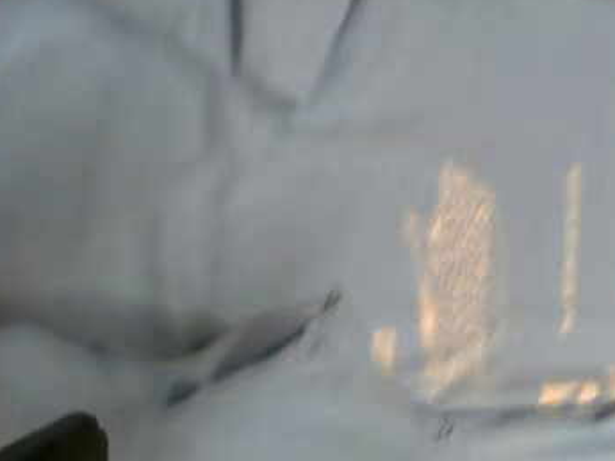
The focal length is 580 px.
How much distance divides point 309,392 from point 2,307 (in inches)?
5.59

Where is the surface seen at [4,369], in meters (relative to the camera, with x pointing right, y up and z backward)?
(-0.127, -0.059, -0.261)

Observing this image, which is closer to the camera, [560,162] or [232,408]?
[232,408]

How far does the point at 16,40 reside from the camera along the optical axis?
0.254 metres

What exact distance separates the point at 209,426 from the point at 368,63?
0.636 ft

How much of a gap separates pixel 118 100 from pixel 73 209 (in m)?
0.051

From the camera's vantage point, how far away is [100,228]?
0.266m

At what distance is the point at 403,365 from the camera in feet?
1.007

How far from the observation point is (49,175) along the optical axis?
0.852 feet

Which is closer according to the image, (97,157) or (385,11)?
(97,157)

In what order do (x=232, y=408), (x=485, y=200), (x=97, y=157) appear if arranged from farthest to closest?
(x=485, y=200), (x=232, y=408), (x=97, y=157)

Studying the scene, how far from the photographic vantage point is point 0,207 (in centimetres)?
25.6

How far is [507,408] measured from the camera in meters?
0.326

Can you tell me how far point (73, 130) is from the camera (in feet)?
0.855

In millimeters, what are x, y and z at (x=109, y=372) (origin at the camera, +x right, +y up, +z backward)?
(-87, -64, -271)

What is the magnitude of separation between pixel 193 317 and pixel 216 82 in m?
0.109

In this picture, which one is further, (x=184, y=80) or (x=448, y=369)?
(x=448, y=369)

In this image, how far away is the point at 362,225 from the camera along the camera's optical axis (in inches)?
11.64

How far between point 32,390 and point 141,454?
55mm

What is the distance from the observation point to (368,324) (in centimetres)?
30.0

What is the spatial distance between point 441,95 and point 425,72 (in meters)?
0.015

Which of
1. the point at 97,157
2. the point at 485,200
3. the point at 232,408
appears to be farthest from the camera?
the point at 485,200

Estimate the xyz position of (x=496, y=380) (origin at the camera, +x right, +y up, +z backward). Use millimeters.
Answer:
(109, -87, -322)
